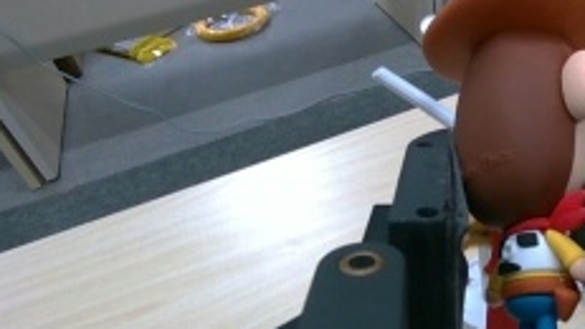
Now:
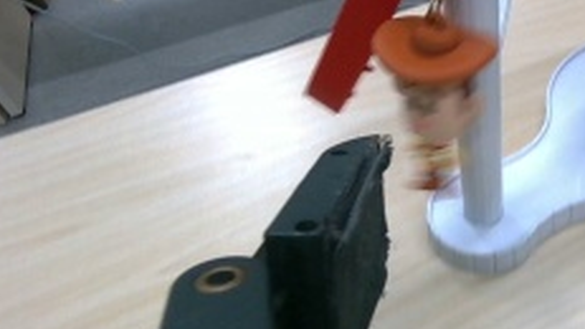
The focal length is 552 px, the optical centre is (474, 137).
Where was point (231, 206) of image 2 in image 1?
[284, 286]
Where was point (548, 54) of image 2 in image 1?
hidden
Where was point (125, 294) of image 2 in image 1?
out of view
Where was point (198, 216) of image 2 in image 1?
[256, 295]
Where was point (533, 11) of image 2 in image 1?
hidden
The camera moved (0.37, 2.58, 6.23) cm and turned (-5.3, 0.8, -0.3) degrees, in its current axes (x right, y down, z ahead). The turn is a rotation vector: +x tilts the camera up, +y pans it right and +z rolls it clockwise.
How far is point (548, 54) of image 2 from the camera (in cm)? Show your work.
In image 1: hidden, so can't triangulate
Estimated depth ≈ 40.5 cm
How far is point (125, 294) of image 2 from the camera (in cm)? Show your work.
In image 1: out of view, so can't triangulate
Estimated depth ≈ 26.4 cm
